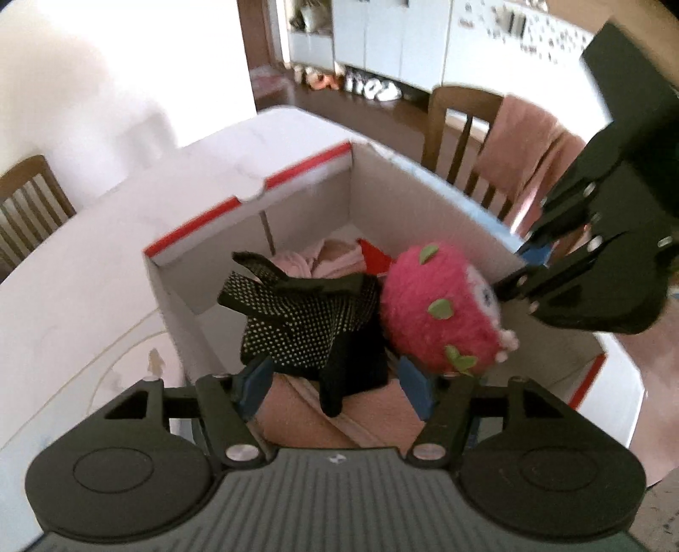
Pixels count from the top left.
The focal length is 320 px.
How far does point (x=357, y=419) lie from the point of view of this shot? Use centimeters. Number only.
16.9
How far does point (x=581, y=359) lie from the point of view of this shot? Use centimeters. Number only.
17.1
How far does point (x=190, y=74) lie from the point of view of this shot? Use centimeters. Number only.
89.3
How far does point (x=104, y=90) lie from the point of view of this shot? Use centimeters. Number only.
69.7
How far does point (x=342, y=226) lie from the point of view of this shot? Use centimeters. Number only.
35.5
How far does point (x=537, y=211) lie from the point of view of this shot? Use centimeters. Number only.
54.4
